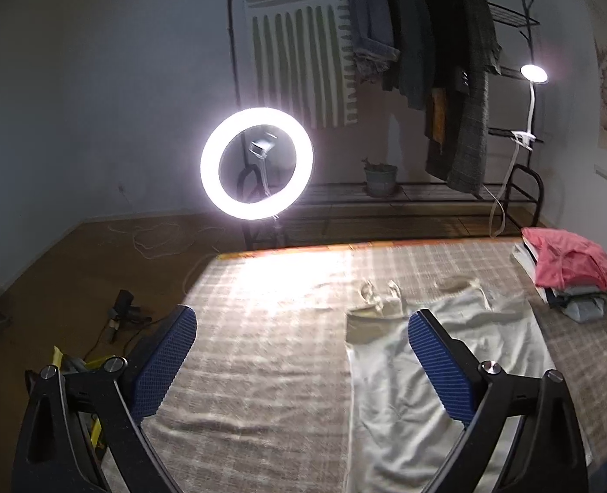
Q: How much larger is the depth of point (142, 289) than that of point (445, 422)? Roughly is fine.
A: 851 millimeters
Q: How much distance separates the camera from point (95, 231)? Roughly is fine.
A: 1783 millimeters
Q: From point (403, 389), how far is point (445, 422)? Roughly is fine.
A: 82 millimeters
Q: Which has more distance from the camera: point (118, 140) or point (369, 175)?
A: point (118, 140)
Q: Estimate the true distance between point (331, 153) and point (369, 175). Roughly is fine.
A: 443 millimeters
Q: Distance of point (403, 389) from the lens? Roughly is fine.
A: 313 millimeters
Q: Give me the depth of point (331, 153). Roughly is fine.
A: 1465 millimeters
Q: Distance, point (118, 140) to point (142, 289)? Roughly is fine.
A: 1254 millimeters
